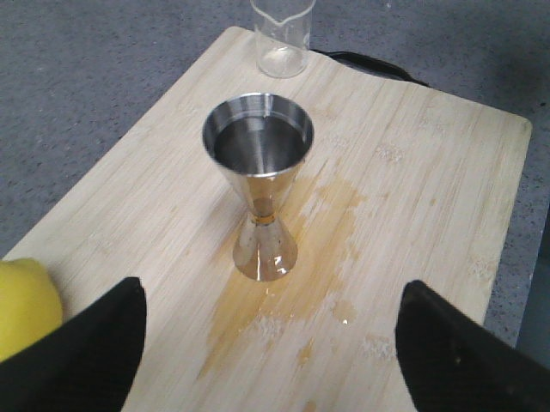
**Question:** Laying a cloth over one half of the frame, right or left, which half leaves the lemon uncovered? Answer in JSON.
**Answer:** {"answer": "right"}

**Question:** Splitting the image with a vertical line between the jigger and the lemon, is the lemon in the right or left part? Answer in JSON.
**Answer:** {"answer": "left"}

**Question:** If a curtain were drawn across the photo starting from the right edge, would the wooden board near (401, 196) be hidden before the centre is? Answer in JSON.
**Answer:** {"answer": "yes"}

**Question:** Suppose the wooden board near (401, 196) gets flicked horizontally so it crosses the whole picture before leaving. Does it go left or right? Answer in JSON.
**Answer:** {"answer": "left"}

